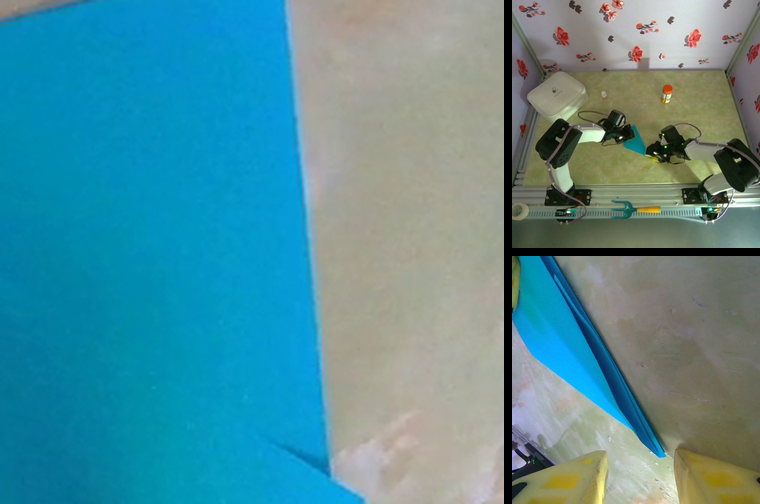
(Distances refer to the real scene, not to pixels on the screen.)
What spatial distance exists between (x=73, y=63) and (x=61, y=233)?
0.53 inches

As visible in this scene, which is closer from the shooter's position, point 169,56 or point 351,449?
point 169,56

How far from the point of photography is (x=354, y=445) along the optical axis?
113 mm

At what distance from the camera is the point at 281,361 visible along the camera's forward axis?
0.318ft

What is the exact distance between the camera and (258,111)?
8.9 centimetres

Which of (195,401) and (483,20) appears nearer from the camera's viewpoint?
(195,401)

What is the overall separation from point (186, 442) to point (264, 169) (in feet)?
0.088

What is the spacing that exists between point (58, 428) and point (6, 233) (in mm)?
17

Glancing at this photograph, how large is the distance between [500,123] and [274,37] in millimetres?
44

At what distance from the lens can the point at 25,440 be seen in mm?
74

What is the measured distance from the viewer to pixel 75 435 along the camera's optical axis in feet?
0.256

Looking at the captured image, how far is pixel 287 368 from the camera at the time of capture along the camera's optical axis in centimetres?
9.8

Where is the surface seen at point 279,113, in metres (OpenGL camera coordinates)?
(0.002, 0.013, -0.091)

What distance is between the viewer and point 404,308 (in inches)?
4.53

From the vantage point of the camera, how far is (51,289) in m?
0.075

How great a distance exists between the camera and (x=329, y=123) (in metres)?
0.099

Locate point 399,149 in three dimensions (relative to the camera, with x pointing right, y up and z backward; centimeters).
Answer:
(1.6, 1.1, -10.8)

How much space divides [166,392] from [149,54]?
3.0cm

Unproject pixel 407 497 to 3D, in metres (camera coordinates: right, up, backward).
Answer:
(0.020, -0.032, -0.124)

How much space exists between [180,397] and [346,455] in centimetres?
3.3
